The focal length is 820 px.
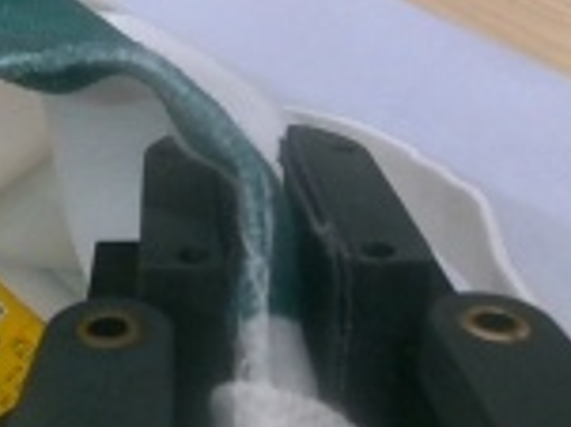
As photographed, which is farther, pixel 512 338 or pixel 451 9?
pixel 451 9

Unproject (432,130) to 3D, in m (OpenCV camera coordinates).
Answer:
(0.061, -0.036, 0.356)

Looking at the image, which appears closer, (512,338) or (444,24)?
(512,338)

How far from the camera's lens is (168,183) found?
0.096 metres

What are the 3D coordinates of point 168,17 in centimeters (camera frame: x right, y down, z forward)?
(-5.6, -9.4, 38.4)

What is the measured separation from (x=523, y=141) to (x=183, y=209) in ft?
0.948

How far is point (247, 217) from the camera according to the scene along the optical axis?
0.093m

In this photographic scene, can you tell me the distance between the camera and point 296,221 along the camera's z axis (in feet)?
0.303

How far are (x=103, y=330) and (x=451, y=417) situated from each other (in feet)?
0.098

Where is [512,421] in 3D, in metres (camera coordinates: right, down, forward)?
(0.016, 0.015, 0.063)

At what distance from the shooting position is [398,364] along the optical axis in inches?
3.24

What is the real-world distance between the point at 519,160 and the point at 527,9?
0.116 meters

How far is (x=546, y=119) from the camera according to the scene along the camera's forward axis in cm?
36.4

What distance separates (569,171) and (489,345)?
0.294 meters

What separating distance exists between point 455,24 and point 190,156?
0.313 meters

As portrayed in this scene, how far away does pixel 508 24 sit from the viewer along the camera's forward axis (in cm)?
42.1

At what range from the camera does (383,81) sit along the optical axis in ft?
1.212

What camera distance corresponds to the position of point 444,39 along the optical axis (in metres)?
0.386

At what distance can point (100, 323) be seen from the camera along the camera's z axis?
0.073 m
